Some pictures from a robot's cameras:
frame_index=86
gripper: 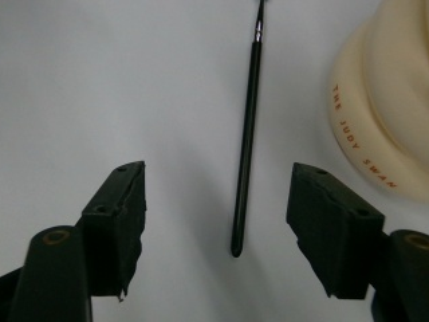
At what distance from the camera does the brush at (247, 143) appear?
Roughly 15.1 cm from the viewpoint.
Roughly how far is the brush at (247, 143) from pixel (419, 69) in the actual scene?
Estimated: 7.5 cm.
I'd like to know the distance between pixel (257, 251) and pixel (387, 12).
It comes to 11.1 cm.
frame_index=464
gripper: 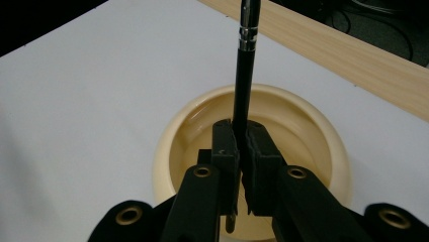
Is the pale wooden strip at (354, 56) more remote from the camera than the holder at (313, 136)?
Yes.
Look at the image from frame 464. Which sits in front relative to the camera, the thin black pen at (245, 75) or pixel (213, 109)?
The thin black pen at (245, 75).
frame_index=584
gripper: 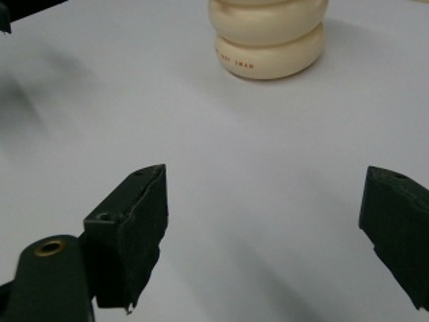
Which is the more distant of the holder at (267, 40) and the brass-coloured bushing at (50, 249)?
The holder is further.
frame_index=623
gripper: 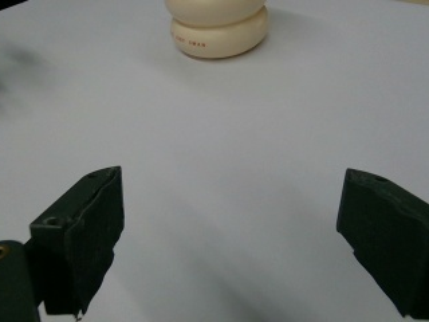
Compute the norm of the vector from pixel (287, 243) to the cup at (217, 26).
Approximately 19.8 cm.
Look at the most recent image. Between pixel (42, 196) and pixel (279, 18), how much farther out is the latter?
Pixel (279, 18) is 12.5 cm farther back.
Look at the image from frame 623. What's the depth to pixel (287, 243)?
Looks like 15.5 cm.
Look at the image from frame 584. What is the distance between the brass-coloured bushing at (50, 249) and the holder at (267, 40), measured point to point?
Close to 20.8 cm.
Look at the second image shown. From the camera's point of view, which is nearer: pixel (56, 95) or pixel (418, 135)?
Pixel (418, 135), I think.
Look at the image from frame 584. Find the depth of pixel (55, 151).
Maybe 25.5 cm.
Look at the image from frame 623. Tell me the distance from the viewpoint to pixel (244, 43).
About 27.6 cm from the camera.
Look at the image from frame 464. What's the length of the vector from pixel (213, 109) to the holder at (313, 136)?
6.1 cm or so.
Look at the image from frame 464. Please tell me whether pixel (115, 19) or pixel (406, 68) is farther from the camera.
Pixel (115, 19), by depth.
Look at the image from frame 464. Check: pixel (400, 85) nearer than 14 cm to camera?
No.
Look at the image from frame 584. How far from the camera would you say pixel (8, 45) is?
42.6 cm.
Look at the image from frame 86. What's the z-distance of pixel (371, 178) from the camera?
Maybe 13.8 cm.
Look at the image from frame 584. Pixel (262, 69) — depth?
24.1 cm or so.
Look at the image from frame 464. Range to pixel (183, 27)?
Depth: 31.5 cm.
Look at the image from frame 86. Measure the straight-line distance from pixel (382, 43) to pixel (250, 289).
About 11.6 cm, straight-line.
